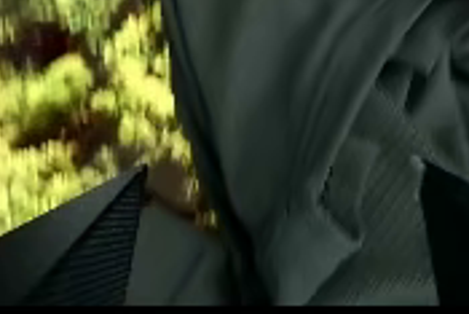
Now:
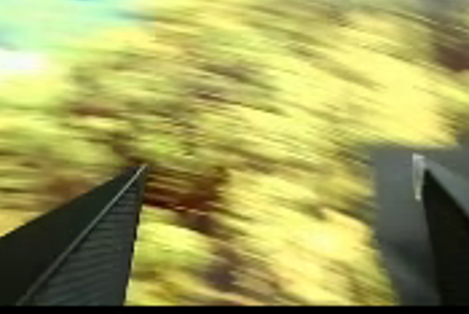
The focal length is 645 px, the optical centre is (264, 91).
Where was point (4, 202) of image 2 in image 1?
out of view
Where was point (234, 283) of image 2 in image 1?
out of view
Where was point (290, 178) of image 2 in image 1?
out of view
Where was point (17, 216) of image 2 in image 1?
out of view
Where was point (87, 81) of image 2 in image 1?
out of view
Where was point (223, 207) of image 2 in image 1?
out of view
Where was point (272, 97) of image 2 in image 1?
out of view
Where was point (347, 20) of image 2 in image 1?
out of view
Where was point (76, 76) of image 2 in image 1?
out of view
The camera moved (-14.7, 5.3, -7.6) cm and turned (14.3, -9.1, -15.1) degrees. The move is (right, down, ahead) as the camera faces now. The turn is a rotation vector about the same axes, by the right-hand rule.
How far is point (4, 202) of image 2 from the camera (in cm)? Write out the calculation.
In image 1: out of view, so can't triangulate
Depth: about 37.9 cm
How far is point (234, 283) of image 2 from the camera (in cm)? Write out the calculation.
In image 1: out of view, so can't triangulate
Depth: about 39.0 cm
